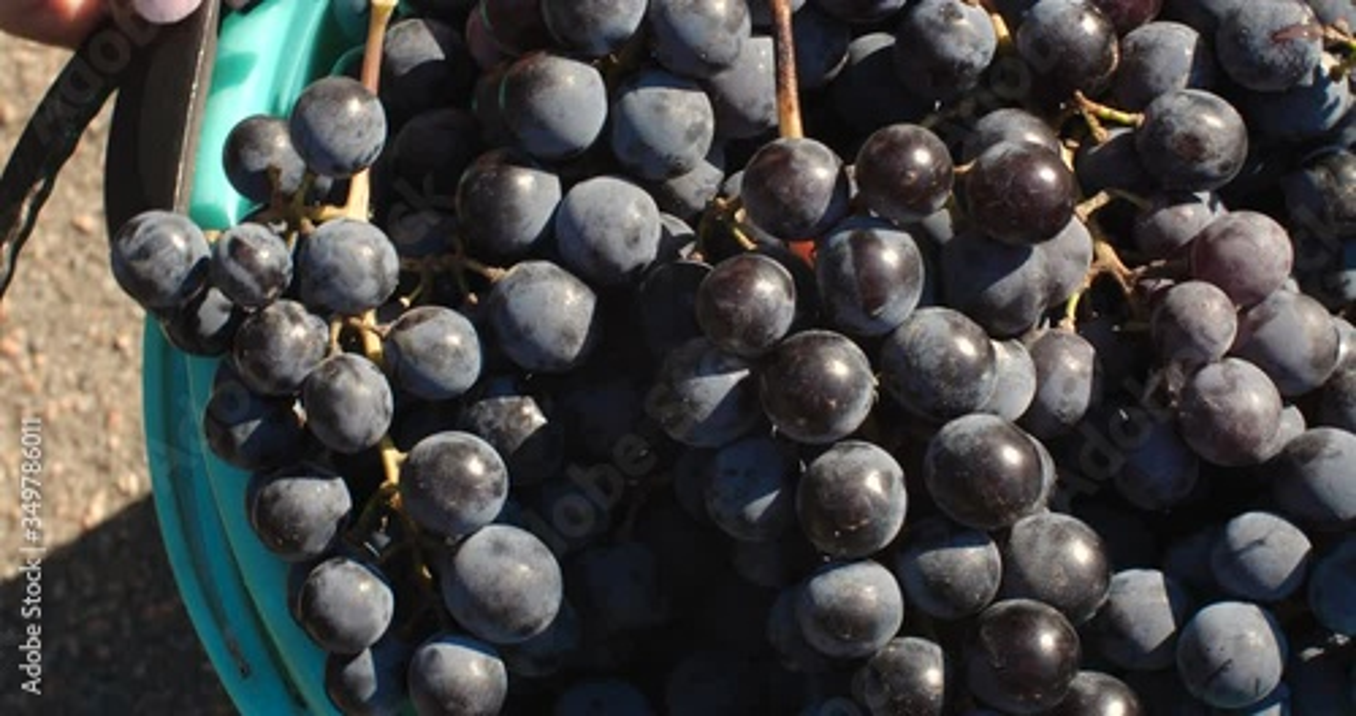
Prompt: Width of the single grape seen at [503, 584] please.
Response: 1.7 cm

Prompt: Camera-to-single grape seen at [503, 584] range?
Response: 38.5 cm

